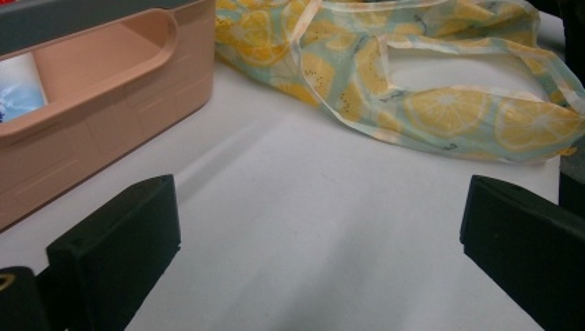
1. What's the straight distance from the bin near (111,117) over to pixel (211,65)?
6.8 centimeters
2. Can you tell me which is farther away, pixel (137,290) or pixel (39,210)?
pixel (39,210)
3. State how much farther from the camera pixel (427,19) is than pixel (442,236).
13.2 centimeters
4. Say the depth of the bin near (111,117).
14.6 centimeters
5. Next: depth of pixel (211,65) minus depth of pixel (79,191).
3.1 centimeters
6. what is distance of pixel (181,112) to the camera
18.7 centimeters
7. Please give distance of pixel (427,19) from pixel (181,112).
26.4 centimeters
